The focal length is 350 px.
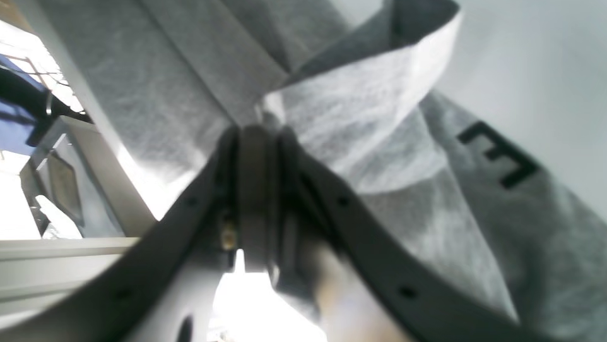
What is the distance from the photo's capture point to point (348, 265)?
0.070 meters

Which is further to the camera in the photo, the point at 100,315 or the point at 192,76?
the point at 192,76

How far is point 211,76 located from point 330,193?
19.8 centimetres

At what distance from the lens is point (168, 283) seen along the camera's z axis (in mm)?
60

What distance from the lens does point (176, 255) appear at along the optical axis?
0.066 m

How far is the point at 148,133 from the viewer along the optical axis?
0.283 metres

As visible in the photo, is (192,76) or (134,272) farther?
(192,76)

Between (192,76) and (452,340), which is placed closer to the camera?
(452,340)

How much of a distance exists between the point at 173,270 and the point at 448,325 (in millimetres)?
47

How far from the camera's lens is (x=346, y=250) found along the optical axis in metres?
0.071

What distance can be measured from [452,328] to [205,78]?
0.243m

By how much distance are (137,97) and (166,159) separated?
0.064m

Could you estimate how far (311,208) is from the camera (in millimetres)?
87

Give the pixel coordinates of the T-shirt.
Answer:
(343, 99)

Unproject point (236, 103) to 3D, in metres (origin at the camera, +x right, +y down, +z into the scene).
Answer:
(-0.049, -0.049, 0.247)

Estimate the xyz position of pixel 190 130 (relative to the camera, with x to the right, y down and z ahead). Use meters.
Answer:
(-0.089, -0.032, 0.263)

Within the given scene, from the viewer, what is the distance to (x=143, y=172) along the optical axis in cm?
28.8

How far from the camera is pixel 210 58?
0.255 metres
